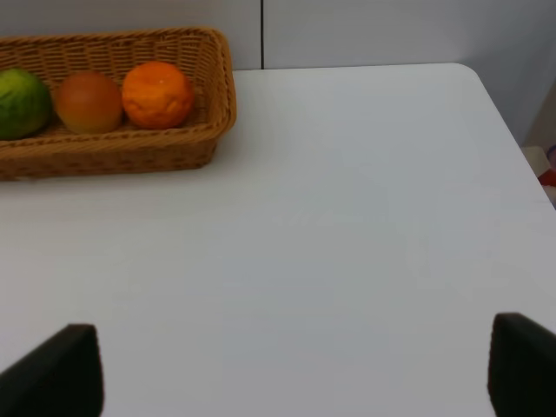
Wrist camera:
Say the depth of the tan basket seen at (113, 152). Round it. 49 cm, roughly.
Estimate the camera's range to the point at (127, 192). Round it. Looks like 51 cm.
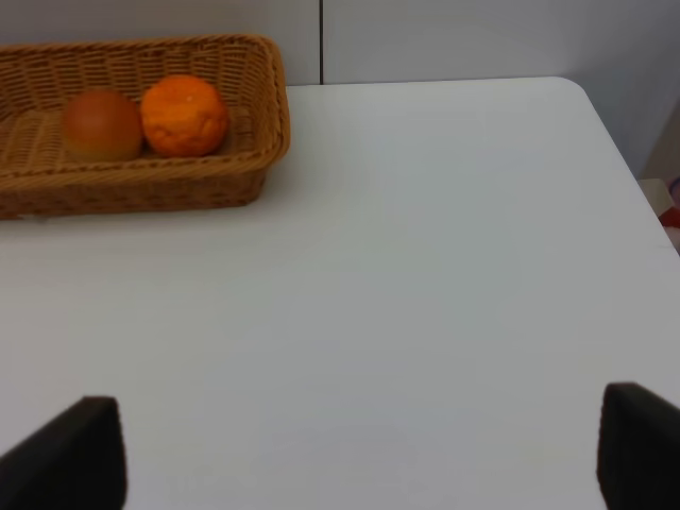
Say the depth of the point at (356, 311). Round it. 46 cm, roughly.
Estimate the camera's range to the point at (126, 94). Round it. Looks like 60 cm.
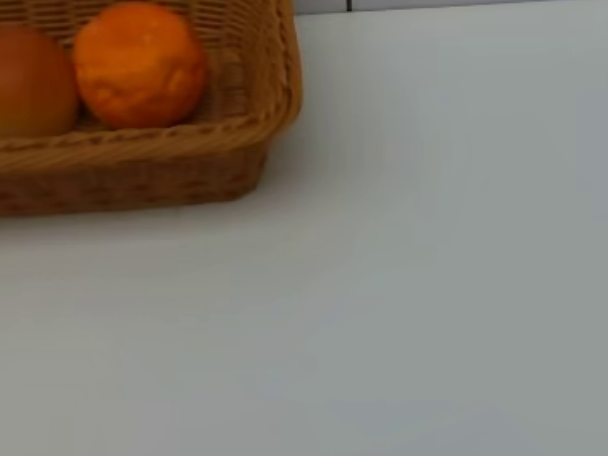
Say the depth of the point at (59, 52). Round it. 55 cm, roughly.
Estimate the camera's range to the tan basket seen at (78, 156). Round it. Looks like 48 cm.
